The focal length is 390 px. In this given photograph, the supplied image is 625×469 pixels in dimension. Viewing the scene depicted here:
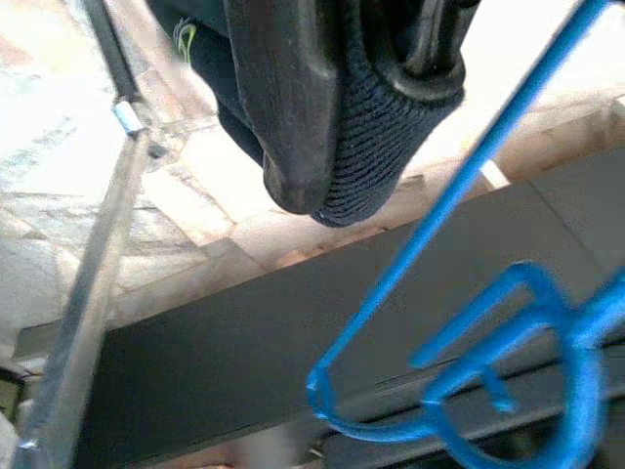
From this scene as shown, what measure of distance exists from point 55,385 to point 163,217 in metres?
0.829

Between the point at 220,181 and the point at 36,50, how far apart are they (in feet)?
1.392

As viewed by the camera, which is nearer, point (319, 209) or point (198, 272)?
point (319, 209)

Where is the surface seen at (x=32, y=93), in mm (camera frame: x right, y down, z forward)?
(-521, -277, 723)

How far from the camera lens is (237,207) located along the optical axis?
1.044 meters

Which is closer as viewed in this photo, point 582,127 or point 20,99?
point 20,99

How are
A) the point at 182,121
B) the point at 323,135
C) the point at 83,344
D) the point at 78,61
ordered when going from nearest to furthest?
the point at 323,135
the point at 83,344
the point at 78,61
the point at 182,121

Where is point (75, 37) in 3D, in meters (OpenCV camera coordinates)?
(-0.410, -0.353, 0.671)

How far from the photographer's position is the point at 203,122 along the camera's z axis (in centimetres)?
83.8

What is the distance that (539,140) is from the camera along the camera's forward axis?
108.8cm

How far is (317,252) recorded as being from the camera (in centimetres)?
126.3

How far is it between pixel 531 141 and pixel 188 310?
1.013 metres

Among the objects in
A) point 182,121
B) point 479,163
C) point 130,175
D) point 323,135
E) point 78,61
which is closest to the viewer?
point 323,135

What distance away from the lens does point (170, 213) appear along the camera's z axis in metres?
1.006

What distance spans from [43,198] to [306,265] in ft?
2.040

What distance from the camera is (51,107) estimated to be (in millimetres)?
750

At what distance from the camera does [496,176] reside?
0.988 metres

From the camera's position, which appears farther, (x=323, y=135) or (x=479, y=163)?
(x=479, y=163)

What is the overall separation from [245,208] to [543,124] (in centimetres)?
83.0

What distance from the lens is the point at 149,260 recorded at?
112.0 cm

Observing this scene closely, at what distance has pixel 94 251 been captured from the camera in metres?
0.305

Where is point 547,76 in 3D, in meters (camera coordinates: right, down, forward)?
(0.071, -0.051, 0.120)

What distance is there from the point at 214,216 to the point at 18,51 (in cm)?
51.9
